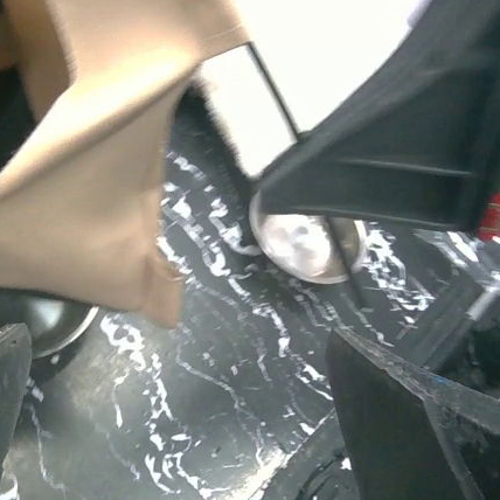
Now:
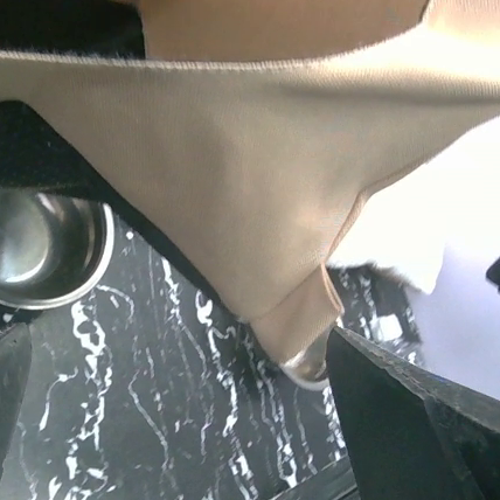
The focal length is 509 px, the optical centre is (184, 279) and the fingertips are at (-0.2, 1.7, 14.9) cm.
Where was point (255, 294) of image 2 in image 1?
[120, 297]
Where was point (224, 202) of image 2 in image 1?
[36, 266]
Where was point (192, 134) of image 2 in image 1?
out of view
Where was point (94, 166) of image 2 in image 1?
out of view
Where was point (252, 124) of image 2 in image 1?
out of view
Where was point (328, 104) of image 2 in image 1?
[34, 186]
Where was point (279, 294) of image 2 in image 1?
[137, 286]
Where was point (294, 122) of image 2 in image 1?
[27, 206]
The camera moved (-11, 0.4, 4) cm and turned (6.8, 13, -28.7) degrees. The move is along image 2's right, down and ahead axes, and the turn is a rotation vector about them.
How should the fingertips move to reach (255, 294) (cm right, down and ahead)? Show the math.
Same point in image 1: (120, 297)
Lens distortion: small
Corrected for the turn = (120, 297) rotated by (-6.8, -13, 28.7) degrees = (-15, 293)
Disparity in x = -15 - 255 = -270 px
Pixels from centre = -15 - 184 = -199 px
Depth = (focal length · move right - pixels from centre · move ahead) / disparity = (509 · (-11) - (-199) · 4) / (-270) = (-5599 - (-796)) / (-270) = -4803 / (-270) = 17.8 cm
Right of the camera = (x - centre x) · depth / focal length = (255 - 184) · 17.8 / 509 = 2.5 cm
Down from the camera = (y - centre y) · depth / focal length = (294 - 279) · 17.8 / 509 = 0.5 cm
Offset = (right, down, depth) - fingertips = (2.5, 0.5, 17.8) - (-0.2, 1.7, 14.9) = (2.7, -1.2, 2.9) cm
Between the fingers? no
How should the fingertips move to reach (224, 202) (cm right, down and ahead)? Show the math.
Same point in image 1: (36, 266)
Lens distortion: small
Corrected for the turn = (36, 266) rotated by (-6.8, -13, 28.7) degrees = (-82, 220)
Disparity in x = -82 - 224 = -306 px
Pixels from centre = -82 - 184 = -266 px
Depth = (focal length · move right - pixels from centre · move ahead) / disparity = (509 · (-11) - (-266) · 4) / (-306) = (-5599 - (-1064)) / (-306) = -4535 / (-306) = 14.8 cm
Right of the camera = (x - centre x) · depth / focal length = (224 - 184) · 14.8 / 509 = 1.2 cm
Down from the camera = (y - centre y) · depth / focal length = (202 - 279) · 14.8 / 509 = -2.2 cm
Offset = (right, down, depth) - fingertips = (1.2, -2.2, 14.8) - (-0.2, 1.7, 14.9) = (1.4, -3.9, -0.1) cm
Between the fingers? no
